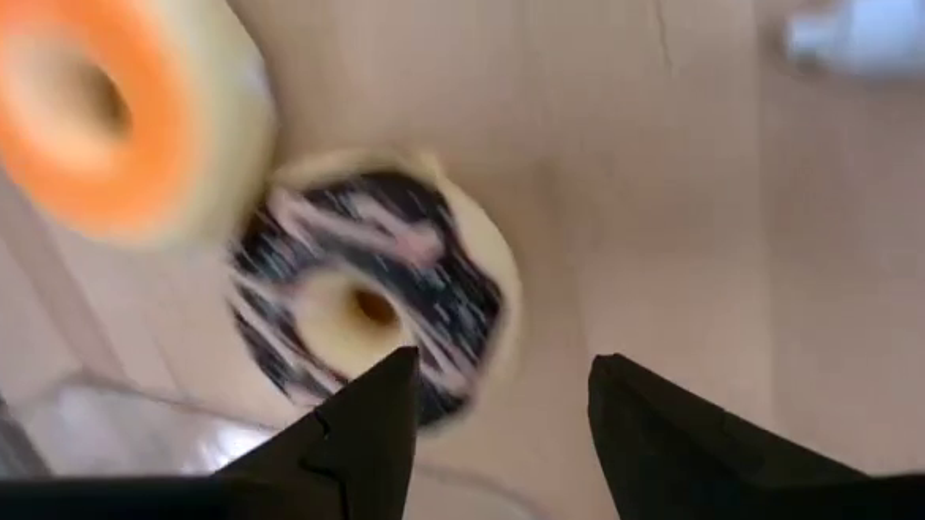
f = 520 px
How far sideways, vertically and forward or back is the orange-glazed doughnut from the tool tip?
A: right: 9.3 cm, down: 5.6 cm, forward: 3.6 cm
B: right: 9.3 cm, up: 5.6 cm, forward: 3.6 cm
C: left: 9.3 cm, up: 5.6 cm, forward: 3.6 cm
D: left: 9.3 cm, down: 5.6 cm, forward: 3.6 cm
C: left: 9.3 cm, up: 5.6 cm, forward: 3.6 cm
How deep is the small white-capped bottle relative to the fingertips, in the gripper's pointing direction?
1.2 cm
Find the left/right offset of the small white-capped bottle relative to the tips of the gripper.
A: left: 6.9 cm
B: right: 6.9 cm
B: right: 6.9 cm
